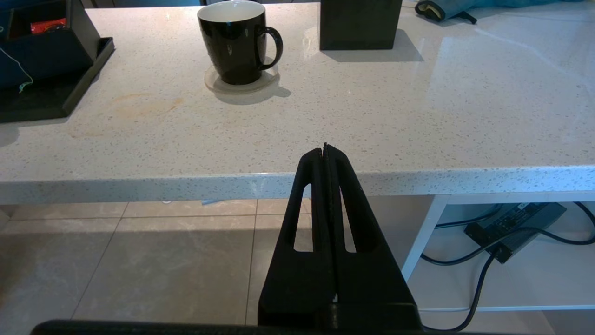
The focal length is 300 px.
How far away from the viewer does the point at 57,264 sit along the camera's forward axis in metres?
1.155

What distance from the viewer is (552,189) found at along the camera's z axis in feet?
1.025

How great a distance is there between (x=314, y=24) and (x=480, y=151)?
0.377m

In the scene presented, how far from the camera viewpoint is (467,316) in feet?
1.880

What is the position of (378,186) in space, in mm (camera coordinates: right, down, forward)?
(83, 19, 303)

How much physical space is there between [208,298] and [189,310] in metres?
0.069

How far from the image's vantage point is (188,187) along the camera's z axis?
0.302 metres

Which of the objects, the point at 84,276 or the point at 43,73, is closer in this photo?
the point at 43,73

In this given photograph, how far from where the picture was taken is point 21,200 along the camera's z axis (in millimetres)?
316

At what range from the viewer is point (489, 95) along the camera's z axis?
1.238ft

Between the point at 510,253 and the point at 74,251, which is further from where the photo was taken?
the point at 74,251

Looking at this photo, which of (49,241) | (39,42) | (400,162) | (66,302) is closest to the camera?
(400,162)

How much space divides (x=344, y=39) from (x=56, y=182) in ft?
1.426

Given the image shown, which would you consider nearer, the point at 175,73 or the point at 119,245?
the point at 175,73

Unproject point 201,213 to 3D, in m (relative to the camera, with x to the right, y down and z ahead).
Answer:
(-0.412, 0.196, 1.284)

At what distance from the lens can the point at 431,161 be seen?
300mm

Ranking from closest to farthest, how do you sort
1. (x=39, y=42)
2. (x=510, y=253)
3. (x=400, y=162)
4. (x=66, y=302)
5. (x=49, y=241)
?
(x=400, y=162) → (x=39, y=42) → (x=510, y=253) → (x=66, y=302) → (x=49, y=241)

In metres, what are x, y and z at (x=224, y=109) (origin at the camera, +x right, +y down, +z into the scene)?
(-0.090, -0.073, 0.372)

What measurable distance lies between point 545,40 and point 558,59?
6.4 centimetres

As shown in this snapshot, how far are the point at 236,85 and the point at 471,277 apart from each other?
587 mm

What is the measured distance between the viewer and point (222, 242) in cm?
119.1

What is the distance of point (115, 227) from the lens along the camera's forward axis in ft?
4.118

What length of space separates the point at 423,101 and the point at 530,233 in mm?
470
